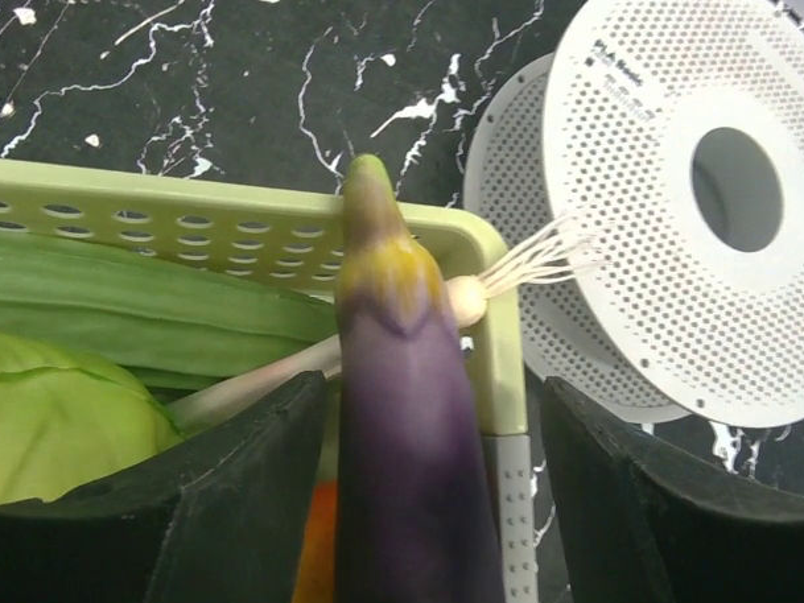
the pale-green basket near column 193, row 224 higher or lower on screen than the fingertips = higher
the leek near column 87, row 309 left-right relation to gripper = left
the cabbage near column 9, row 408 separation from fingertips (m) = 0.089
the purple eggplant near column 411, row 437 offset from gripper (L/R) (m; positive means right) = -0.004
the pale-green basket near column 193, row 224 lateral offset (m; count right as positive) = -0.062
